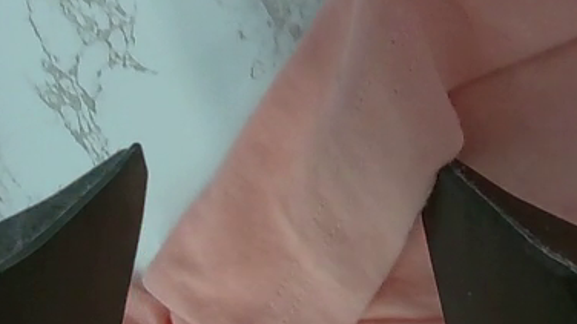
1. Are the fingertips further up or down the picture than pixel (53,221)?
Up
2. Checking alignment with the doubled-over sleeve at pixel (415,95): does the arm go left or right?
Right
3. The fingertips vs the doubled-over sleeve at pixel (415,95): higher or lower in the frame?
Lower
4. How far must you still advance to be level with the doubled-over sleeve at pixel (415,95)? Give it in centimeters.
1.0 centimeters
